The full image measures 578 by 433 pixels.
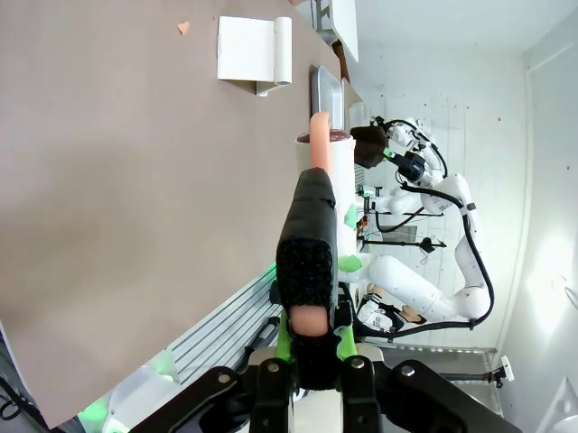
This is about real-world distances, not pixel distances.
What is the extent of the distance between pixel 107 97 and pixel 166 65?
0.10m

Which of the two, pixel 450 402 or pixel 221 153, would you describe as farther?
pixel 221 153

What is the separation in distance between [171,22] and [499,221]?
12.595ft

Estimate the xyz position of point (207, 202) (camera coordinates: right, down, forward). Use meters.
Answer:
(-0.112, -0.026, 0.440)

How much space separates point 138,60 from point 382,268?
0.95 meters

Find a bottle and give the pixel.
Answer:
(342,176)

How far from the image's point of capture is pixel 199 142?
0.41m

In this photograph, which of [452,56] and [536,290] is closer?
[536,290]

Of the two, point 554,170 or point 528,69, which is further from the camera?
point 528,69

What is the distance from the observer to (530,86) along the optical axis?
2755 millimetres

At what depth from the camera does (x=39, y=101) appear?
0.638 feet

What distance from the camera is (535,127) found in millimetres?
2778

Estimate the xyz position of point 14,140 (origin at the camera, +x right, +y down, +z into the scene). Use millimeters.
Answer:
(-207, -62, 180)

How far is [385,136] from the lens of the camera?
1.04m

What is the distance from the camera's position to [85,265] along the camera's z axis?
256mm

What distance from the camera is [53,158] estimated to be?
0.22 meters

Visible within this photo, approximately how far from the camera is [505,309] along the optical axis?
332.5cm

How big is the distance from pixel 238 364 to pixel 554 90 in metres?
3.53
